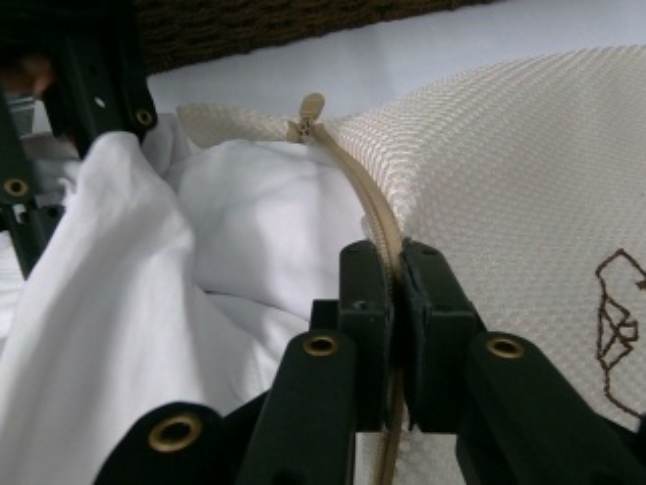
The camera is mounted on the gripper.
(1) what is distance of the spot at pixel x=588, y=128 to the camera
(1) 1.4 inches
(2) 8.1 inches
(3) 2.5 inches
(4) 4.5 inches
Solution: (2)
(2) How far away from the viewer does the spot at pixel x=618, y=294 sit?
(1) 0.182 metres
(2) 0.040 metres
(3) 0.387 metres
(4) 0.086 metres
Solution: (1)
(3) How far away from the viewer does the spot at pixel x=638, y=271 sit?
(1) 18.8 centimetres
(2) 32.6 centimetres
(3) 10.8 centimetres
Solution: (1)
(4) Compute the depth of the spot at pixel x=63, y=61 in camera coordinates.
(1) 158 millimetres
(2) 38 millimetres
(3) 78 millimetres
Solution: (1)
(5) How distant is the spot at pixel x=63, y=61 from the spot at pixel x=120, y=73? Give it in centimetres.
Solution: 1.9 centimetres
